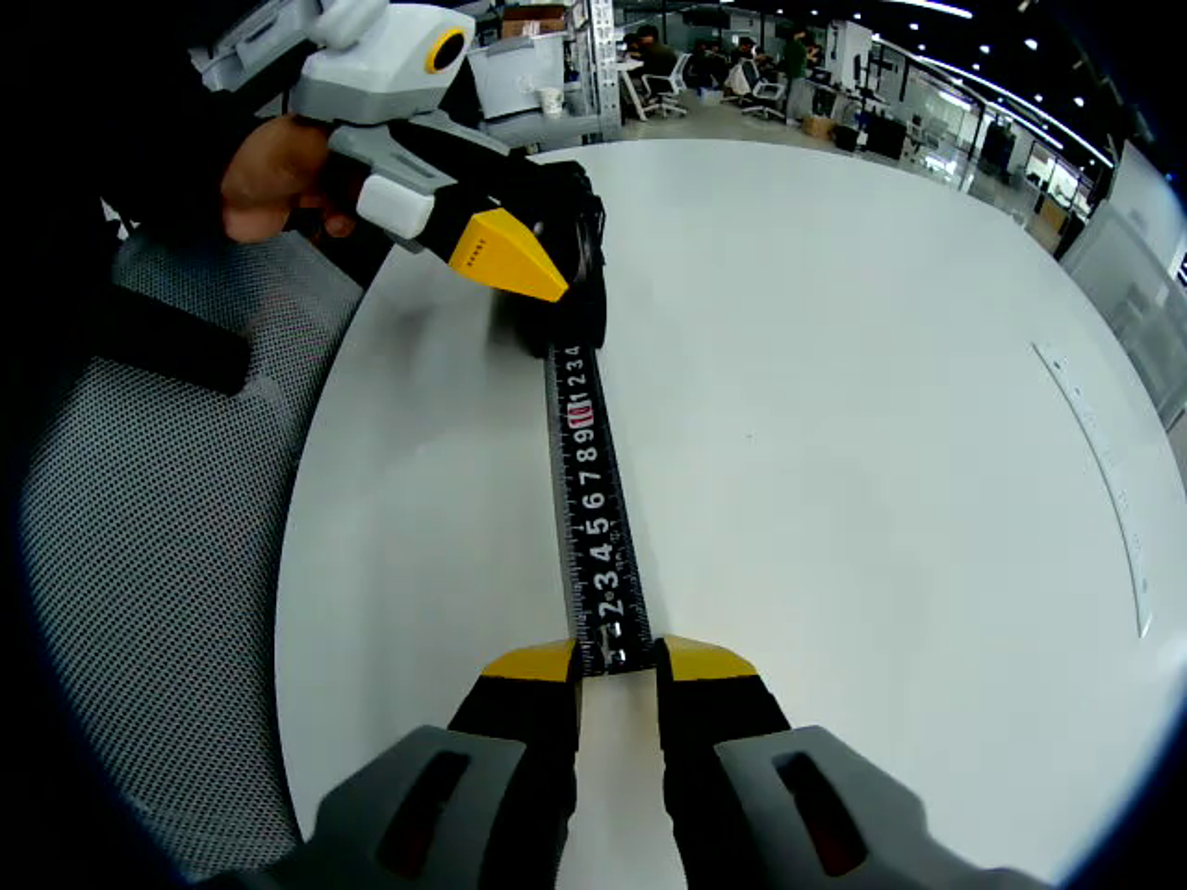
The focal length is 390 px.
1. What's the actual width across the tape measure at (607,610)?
Probably around 2.5 centimetres.
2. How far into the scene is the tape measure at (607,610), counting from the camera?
12.1 centimetres from the camera.
